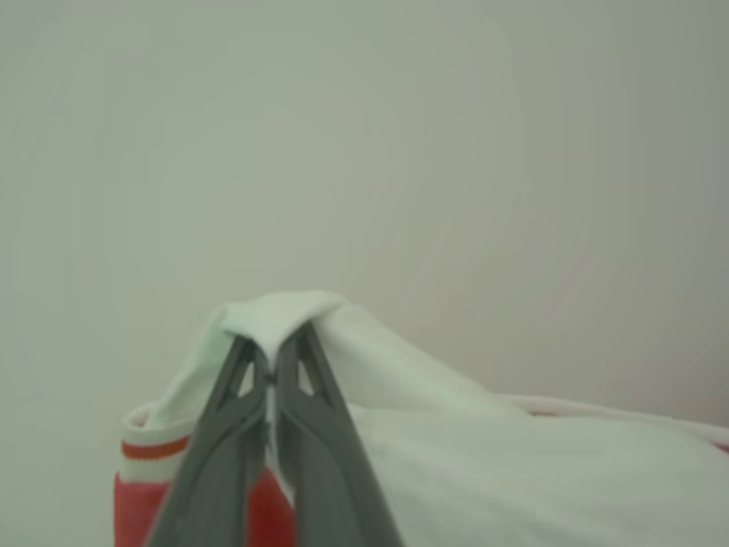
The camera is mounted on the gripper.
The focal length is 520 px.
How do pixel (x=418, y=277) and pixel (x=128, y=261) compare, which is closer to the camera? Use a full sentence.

Looking at pixel (x=418, y=277) and pixel (x=128, y=261), what sits nearer the lens is pixel (x=128, y=261).

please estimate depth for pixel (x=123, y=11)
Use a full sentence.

From the lens, pixel (x=123, y=11) is about 11.4in away.

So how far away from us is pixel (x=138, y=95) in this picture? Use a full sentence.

The photo places pixel (x=138, y=95) at a depth of 11.6in.

